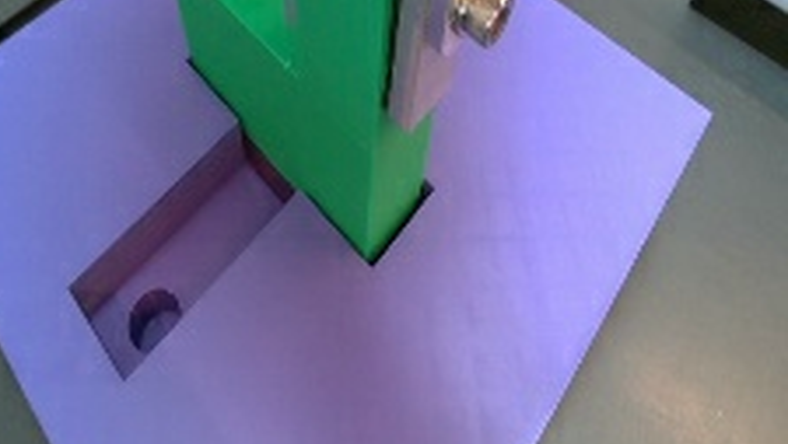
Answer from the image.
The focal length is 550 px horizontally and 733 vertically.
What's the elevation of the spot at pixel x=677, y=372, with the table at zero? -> 0 mm
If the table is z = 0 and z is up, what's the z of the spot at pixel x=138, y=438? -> 53 mm
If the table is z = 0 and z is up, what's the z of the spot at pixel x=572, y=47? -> 53 mm
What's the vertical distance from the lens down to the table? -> 217 mm
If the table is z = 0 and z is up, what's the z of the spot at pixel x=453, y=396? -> 53 mm
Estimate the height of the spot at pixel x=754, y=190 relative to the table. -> 0 mm
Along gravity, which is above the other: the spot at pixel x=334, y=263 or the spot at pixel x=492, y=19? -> The spot at pixel x=492, y=19
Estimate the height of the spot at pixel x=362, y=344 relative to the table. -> 53 mm
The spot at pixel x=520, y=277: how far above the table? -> 53 mm
